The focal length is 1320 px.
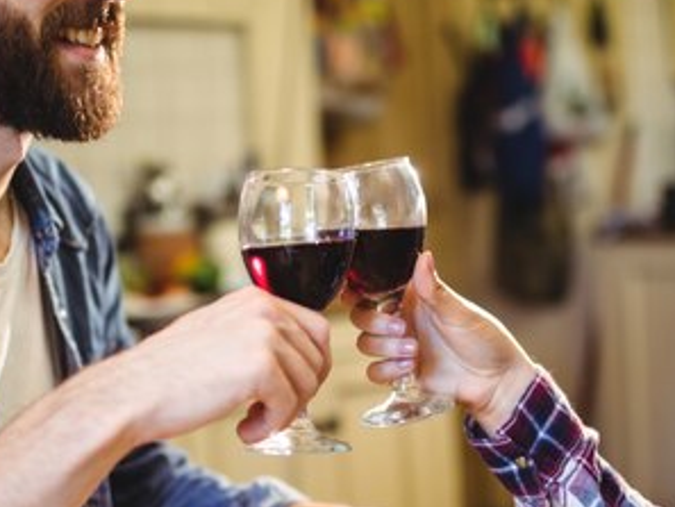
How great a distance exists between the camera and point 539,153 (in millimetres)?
5454

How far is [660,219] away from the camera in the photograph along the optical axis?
17.4 feet

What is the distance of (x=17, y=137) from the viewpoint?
1631 millimetres

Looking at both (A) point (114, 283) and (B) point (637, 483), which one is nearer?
(A) point (114, 283)

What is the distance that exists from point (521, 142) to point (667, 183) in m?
0.74

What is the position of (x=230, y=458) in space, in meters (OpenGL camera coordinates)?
(-0.30, -0.57, -3.66)

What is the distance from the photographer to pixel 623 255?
17.3ft

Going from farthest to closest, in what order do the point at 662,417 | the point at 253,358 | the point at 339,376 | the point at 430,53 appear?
the point at 430,53, the point at 662,417, the point at 339,376, the point at 253,358

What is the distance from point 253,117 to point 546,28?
5.31 feet

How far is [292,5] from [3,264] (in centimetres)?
308

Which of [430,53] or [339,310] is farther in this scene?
[430,53]

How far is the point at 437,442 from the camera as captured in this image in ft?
13.6

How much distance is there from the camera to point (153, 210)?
417cm

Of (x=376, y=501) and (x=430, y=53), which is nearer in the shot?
(x=376, y=501)

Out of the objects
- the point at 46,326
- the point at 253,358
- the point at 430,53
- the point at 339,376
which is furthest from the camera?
the point at 430,53

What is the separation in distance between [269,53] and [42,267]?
2.97 metres

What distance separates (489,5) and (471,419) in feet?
15.4

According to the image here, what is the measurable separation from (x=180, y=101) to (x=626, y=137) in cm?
225

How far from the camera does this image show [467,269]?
5994 mm

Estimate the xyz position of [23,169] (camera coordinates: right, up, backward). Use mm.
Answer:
(-419, 112, -1774)

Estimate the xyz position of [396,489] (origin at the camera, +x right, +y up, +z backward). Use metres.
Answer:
(0.18, -0.73, -4.07)

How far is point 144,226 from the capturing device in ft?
13.5

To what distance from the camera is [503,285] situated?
571 cm
